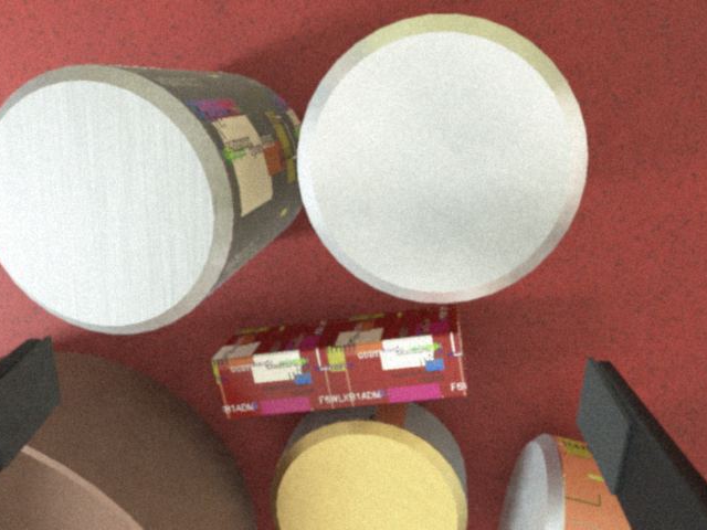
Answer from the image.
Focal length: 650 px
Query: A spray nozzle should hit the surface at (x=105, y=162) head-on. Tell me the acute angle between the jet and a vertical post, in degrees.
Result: approximately 0°
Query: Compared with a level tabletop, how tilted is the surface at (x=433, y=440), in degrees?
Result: approximately 89°
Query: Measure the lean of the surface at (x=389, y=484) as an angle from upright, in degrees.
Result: approximately 90°
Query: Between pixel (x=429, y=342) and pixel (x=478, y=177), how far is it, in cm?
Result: approximately 11.6 cm
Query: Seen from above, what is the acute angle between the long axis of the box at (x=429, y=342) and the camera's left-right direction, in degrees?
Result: approximately 10°
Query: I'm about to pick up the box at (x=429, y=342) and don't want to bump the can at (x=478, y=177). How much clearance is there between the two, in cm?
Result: approximately 4.0 cm
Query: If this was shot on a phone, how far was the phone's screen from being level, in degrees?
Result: approximately 17°
